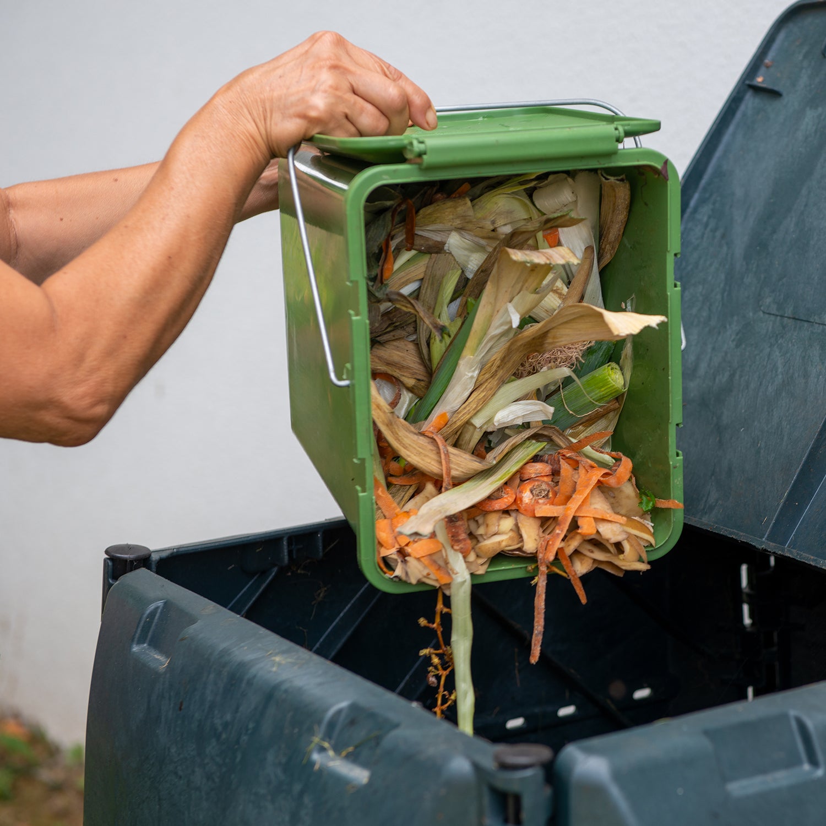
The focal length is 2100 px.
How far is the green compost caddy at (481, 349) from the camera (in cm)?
129.4
